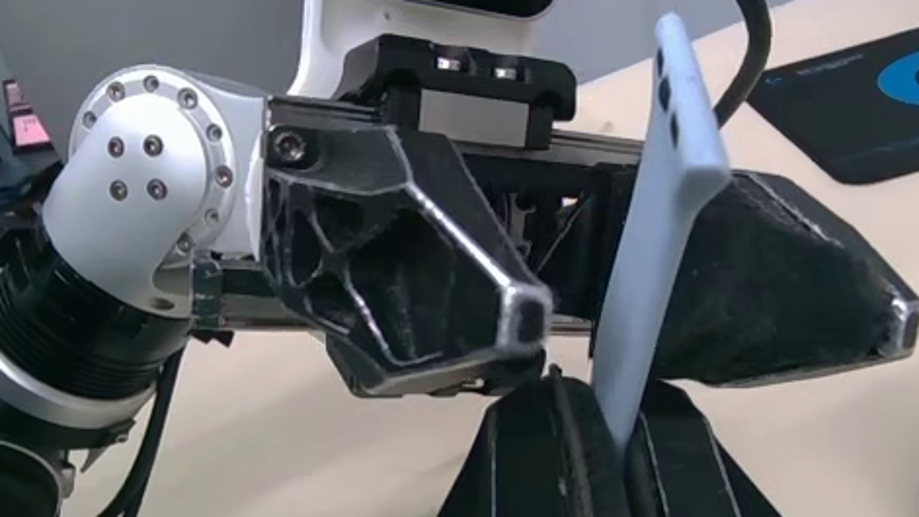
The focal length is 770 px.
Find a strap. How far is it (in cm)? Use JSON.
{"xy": [662, 221], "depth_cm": 6.5}
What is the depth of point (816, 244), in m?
0.085
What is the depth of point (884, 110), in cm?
49.9
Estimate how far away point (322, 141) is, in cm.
10.2
